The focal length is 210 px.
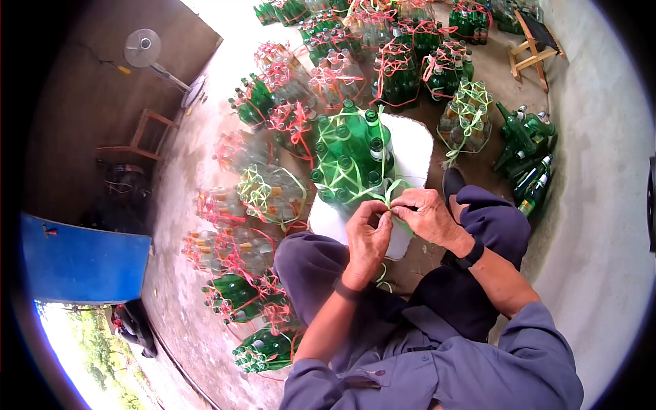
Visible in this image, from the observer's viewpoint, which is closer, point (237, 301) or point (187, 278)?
point (237, 301)

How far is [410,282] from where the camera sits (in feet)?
2.580

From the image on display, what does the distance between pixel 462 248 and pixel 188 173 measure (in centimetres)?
179.0

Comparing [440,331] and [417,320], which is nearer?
[440,331]

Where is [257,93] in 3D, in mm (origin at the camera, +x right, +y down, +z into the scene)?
(-466, -615, 976)

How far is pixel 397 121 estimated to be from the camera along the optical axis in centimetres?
65.0

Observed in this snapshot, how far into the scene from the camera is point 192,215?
4.043ft

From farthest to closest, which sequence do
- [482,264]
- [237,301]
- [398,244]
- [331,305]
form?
[237,301] > [398,244] > [331,305] > [482,264]

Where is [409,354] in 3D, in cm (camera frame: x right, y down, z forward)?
(12.6, 27.8, 30.6)

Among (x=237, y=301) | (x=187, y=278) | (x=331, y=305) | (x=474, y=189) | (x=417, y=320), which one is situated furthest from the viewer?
(x=187, y=278)

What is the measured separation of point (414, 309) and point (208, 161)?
1.478m

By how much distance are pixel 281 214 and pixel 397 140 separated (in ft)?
1.731

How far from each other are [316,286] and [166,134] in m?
2.261

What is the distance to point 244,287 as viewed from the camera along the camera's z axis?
0.881 metres

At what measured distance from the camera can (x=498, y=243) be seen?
0.992ft

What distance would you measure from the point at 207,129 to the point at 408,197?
1.644 m

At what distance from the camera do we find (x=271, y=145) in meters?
0.964

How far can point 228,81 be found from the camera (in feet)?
4.579

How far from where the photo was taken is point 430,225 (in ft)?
1.015

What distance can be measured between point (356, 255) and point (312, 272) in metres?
0.100

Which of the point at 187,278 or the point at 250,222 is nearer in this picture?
the point at 250,222

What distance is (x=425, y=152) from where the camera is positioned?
0.617 metres

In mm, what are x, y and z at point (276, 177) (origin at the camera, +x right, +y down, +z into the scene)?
(-270, -115, 840)
